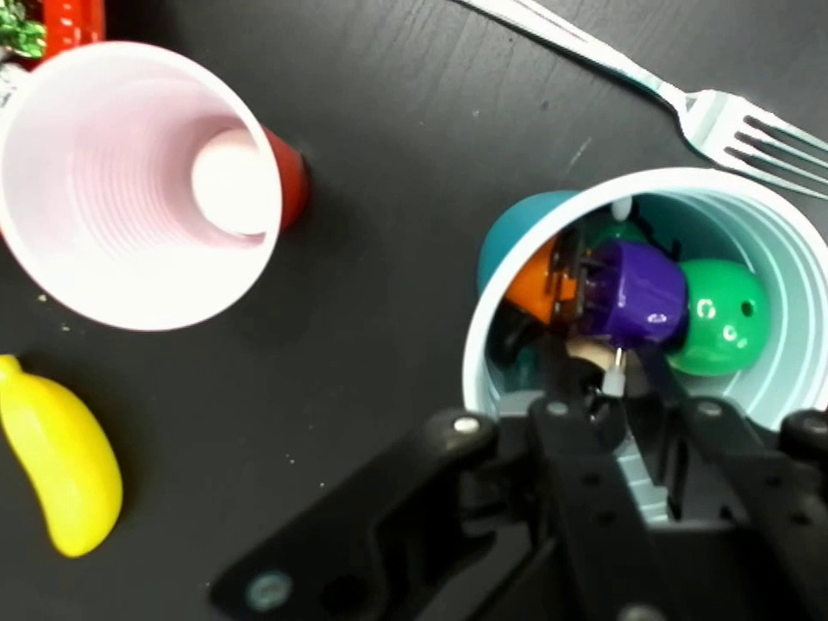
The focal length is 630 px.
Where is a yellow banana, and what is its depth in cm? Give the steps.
Pixel: (50, 425)
Opposite edges: (16, 360), (103, 539)
Size in pixels = √((103 - 16)² + (539 - 360)²) = 199 px
Actual size ≈ 8.9 cm
Depth = focal length × actual size / size in pixels = 630 × 8.9 / 199 = 28.2 cm
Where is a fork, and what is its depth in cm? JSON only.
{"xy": [713, 113], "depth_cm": 25.8}
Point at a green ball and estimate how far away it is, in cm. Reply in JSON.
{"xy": [729, 348], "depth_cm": 17.9}
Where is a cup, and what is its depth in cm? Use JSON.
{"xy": [116, 113], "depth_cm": 19.6}
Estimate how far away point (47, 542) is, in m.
0.305
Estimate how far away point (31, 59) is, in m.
0.251
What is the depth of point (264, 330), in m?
0.283
